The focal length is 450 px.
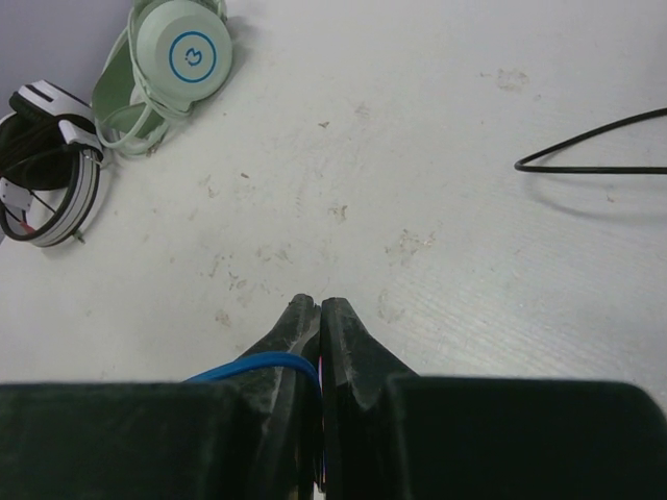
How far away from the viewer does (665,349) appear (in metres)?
0.231

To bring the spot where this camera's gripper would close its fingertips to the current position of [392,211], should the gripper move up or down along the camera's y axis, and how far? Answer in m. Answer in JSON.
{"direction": "up", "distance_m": 0.047}

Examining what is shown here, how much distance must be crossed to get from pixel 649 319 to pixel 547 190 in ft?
0.314

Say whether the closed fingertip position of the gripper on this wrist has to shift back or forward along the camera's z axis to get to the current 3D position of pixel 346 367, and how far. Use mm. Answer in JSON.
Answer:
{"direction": "back", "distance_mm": 64}

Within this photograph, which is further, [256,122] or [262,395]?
[256,122]

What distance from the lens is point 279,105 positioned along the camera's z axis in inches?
17.75

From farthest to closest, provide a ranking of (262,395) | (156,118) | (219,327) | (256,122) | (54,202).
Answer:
(54,202)
(156,118)
(256,122)
(219,327)
(262,395)

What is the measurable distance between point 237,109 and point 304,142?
11.5cm

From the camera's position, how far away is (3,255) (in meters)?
0.633

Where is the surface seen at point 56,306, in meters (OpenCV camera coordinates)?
(-0.323, 0.066, 0.520)

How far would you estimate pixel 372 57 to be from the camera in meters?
0.410

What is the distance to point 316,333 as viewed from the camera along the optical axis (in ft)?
0.369

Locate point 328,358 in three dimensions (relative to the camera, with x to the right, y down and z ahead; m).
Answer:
(-0.001, 0.023, 0.096)

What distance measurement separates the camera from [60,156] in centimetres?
57.8

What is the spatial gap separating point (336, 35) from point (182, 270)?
0.903 ft

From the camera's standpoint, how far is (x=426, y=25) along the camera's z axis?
392 mm

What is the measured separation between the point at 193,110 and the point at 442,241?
35.4cm

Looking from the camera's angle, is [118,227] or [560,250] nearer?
[560,250]

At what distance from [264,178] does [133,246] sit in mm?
176

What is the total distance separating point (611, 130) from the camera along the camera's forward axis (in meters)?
0.283

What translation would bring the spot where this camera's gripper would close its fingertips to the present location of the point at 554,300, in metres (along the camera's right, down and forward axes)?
(0.134, 0.012, 0.115)

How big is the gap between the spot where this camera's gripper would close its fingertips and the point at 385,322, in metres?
0.171

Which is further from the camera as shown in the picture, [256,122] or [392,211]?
[256,122]

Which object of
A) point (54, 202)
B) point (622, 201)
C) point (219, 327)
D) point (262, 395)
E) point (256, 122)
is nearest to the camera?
point (262, 395)

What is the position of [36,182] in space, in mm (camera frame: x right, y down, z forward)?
(-389, -88, 584)

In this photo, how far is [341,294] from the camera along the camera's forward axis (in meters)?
0.338

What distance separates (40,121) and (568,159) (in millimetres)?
570
